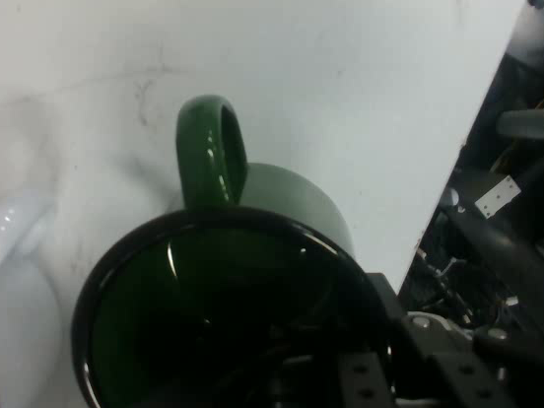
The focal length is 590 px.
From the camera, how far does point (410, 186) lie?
1.016 ft

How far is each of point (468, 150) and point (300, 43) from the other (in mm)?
444

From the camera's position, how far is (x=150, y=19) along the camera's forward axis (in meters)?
0.289

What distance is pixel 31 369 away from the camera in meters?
0.263

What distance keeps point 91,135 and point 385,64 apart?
0.151 m

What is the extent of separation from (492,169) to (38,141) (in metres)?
0.546

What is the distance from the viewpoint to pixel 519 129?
644mm

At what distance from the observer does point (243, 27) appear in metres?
0.293

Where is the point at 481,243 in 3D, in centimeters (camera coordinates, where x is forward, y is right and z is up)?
(68.1, 23.5, -4.5)

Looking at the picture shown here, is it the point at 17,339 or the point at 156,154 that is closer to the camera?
the point at 17,339

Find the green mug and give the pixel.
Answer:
(239, 315)

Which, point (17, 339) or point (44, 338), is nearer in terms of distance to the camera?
point (17, 339)

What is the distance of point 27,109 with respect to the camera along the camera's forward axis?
11.46 inches

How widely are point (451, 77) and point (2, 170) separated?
22.9cm

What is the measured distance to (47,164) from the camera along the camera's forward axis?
0.296m

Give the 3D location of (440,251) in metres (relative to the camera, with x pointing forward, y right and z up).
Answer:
(0.681, 0.190, -0.054)

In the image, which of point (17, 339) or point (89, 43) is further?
point (89, 43)

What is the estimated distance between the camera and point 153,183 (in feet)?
0.987
